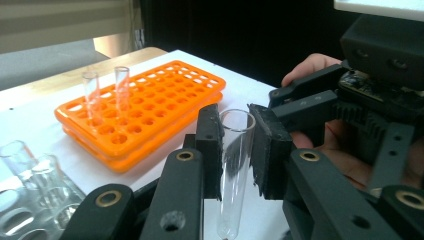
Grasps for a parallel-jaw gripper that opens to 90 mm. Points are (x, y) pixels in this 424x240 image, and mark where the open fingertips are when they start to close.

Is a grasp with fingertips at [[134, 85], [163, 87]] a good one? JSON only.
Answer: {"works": false, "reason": "finger_hits_object"}

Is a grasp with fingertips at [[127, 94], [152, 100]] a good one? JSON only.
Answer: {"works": false, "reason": "finger_hits_object"}

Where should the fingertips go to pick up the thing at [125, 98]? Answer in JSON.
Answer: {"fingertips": [[108, 92], [140, 93]]}

